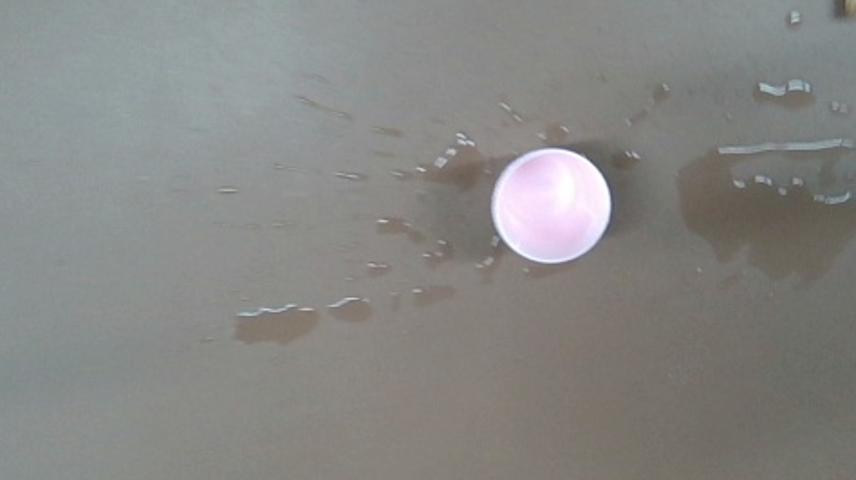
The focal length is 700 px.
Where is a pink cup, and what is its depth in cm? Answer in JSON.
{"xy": [553, 199], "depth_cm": 48.4}
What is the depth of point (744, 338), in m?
0.583
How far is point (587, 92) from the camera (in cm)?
52.2
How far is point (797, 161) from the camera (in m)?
0.537
